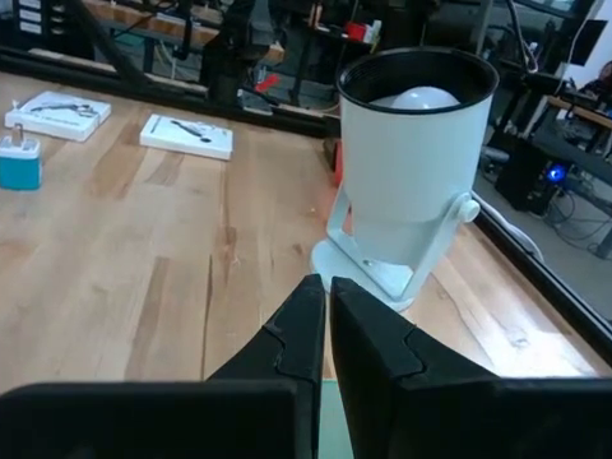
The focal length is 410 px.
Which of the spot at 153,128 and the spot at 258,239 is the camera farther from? The spot at 153,128 is farther.
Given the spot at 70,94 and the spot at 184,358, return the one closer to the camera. Looks like the spot at 184,358.
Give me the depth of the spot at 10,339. Around 23.9 centimeters.
